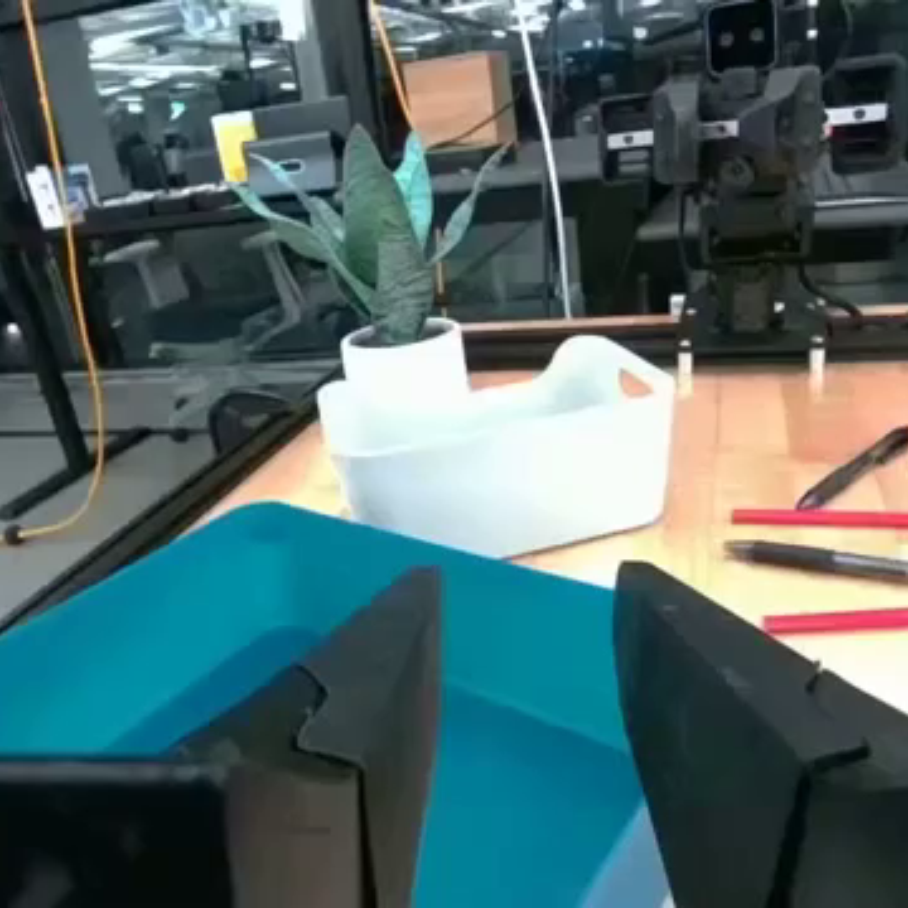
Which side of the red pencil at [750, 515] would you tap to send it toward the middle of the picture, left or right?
Right.

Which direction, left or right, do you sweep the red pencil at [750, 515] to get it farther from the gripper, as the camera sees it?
Right.

